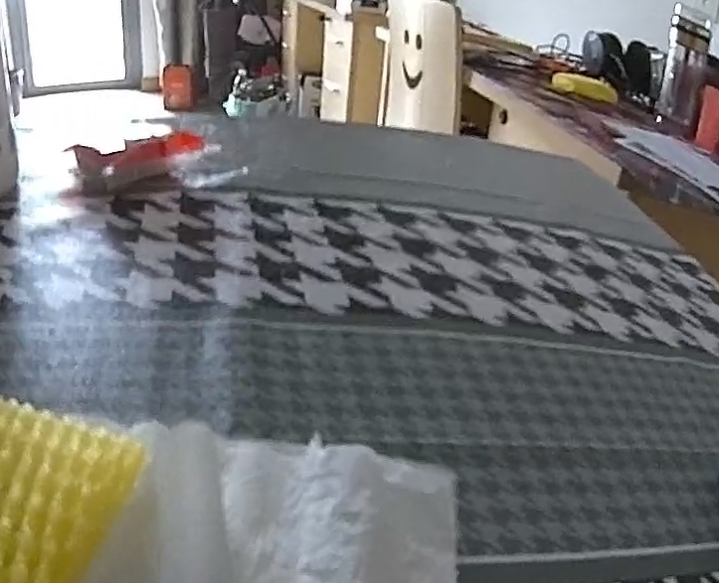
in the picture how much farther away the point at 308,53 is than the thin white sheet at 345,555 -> 231.9 cm
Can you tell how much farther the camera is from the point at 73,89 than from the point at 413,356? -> 324.8 cm
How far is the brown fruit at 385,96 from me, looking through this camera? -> The camera can't see the brown fruit from here.
